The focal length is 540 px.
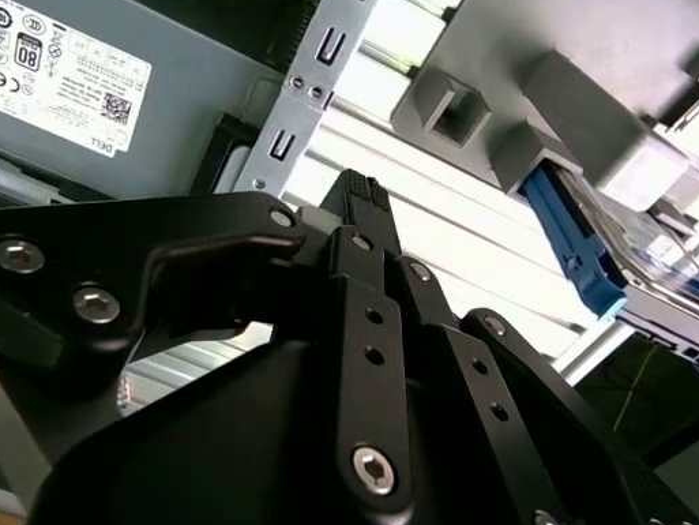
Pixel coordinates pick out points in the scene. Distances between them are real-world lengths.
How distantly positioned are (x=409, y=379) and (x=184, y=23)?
0.145m

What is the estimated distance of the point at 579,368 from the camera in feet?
1.616

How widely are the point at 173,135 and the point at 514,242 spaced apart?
291 mm

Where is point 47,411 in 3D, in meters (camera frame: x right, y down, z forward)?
(-0.038, 0.019, 0.066)

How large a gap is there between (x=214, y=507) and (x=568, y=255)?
0.250 metres

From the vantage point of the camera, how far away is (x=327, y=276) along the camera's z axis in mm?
110

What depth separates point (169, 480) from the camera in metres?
0.060

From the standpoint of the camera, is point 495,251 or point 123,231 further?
point 495,251

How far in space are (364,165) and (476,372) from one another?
11.74 inches

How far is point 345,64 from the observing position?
0.170 metres

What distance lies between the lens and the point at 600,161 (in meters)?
0.231

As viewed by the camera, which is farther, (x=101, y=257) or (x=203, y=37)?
(x=203, y=37)

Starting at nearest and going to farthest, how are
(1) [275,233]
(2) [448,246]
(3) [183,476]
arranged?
1. (3) [183,476]
2. (1) [275,233]
3. (2) [448,246]

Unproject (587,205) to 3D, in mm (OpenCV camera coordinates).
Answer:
(129, -31, 298)

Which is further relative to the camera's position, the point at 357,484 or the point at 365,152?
the point at 365,152

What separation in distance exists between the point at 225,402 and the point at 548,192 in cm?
28.2

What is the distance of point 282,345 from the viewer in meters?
0.090

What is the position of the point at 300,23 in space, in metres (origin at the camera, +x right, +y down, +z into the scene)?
(-0.023, -0.114, 0.252)

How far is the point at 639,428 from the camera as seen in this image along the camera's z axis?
1766 millimetres

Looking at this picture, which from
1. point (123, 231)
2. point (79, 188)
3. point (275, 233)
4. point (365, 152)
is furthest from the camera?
point (365, 152)

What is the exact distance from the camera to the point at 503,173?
1.162 feet

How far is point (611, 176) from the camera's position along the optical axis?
0.732 feet
